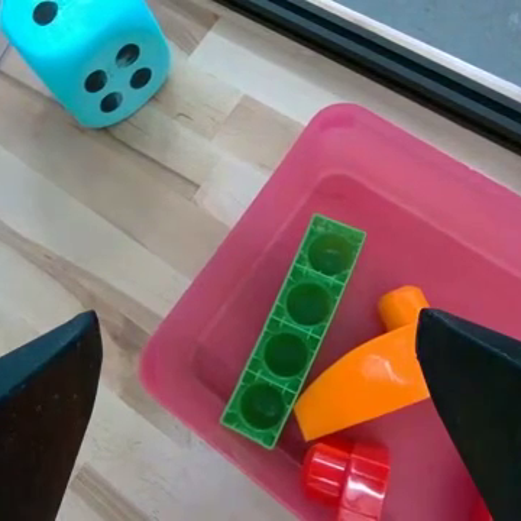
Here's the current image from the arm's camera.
If the long green block @ x=268, y=388 slid into the teal die @ x=89, y=42, which way would the teal die @ x=89, y=42 get knocked from the camera's view, left or right?
left
Viewing this photo on a small screen that starts at the top and scrolls down, which of the orange block @ x=371, y=384 or the teal die @ x=89, y=42 comes into view first?
the teal die
